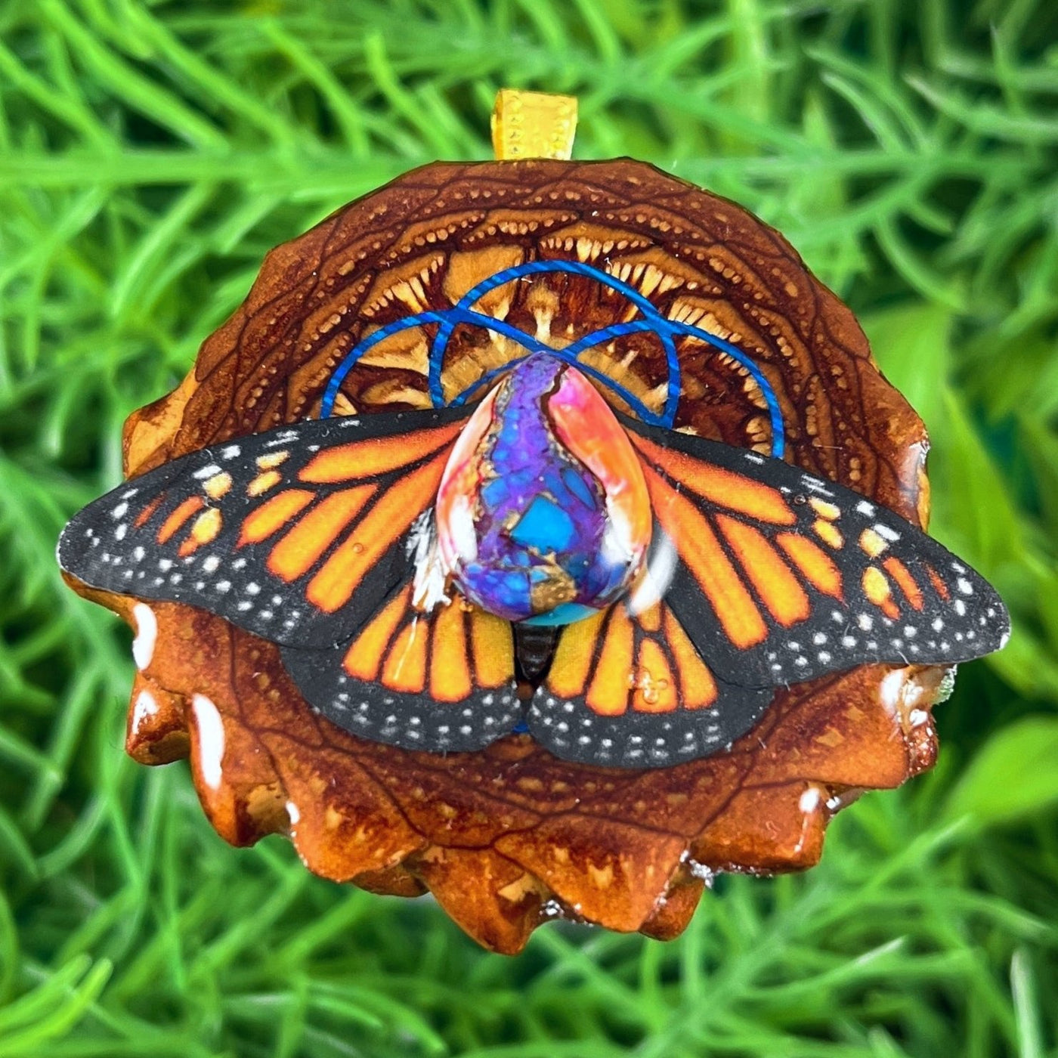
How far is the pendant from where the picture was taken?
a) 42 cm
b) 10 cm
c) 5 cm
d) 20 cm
b
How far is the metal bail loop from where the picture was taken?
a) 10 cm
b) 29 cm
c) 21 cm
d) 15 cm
a
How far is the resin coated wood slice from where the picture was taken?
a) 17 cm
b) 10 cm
b
